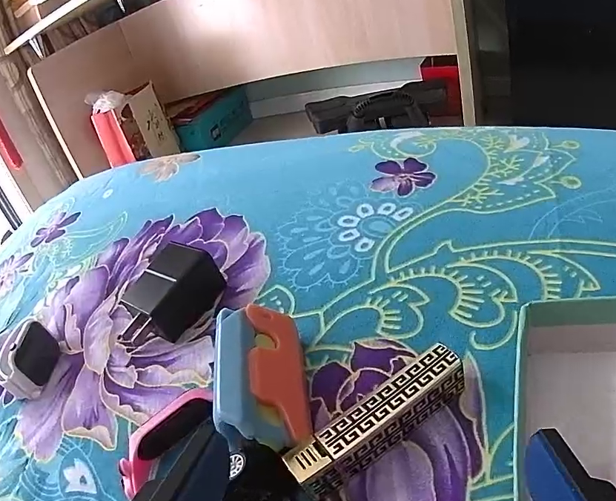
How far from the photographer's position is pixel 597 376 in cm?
15.1

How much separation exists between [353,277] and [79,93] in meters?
1.455

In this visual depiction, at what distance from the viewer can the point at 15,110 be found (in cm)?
122.1

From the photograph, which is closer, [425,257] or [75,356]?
[425,257]

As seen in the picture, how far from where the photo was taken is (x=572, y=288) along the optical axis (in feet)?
0.628

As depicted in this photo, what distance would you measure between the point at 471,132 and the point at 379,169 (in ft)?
0.268

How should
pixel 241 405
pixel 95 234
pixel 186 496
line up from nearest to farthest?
pixel 186 496
pixel 241 405
pixel 95 234

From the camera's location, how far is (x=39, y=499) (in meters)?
0.182

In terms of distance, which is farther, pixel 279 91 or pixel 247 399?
pixel 279 91

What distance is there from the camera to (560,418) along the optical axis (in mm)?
144

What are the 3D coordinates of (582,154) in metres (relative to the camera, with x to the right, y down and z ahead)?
(0.184, -0.072, 0.267)

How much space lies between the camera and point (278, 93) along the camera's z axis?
5.507 feet

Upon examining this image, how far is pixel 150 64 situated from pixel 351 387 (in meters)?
1.676

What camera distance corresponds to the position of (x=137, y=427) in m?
0.205

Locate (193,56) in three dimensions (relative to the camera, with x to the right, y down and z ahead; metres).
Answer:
(-0.422, -0.693, 1.487)

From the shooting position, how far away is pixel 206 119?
1.533 m

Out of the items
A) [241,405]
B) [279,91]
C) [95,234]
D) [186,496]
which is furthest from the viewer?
[279,91]

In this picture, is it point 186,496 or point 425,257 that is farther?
point 425,257

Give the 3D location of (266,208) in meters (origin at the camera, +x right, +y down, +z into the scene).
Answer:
(-0.030, -0.030, 0.321)

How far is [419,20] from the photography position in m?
1.179

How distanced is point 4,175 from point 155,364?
1467mm

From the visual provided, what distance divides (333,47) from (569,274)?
1.302 metres

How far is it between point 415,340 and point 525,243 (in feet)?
0.273
